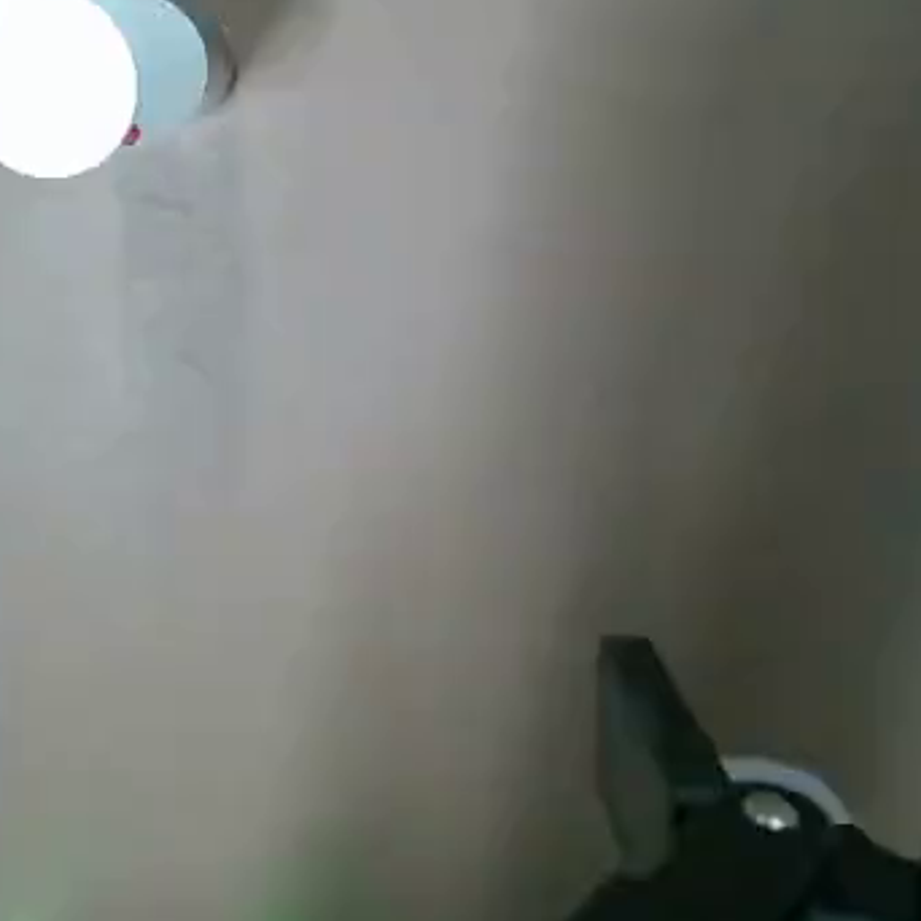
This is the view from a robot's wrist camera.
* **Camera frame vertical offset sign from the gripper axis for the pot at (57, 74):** Up
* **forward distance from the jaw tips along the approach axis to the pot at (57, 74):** 0.179 m
